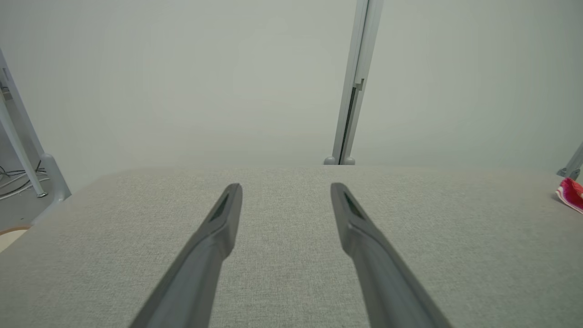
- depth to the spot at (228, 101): 69 cm
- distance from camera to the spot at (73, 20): 55 cm
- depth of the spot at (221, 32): 60 cm
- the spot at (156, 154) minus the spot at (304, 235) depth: 49 cm
